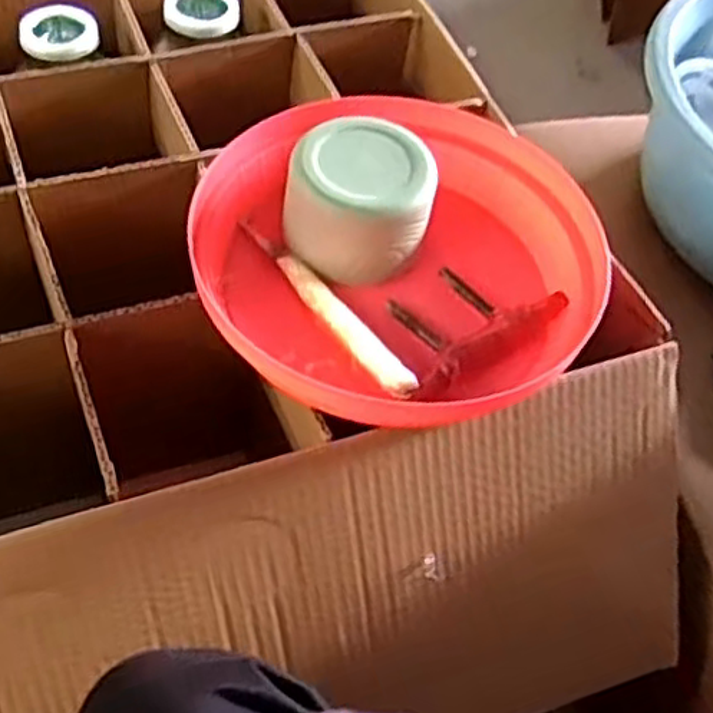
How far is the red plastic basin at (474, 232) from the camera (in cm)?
50.2
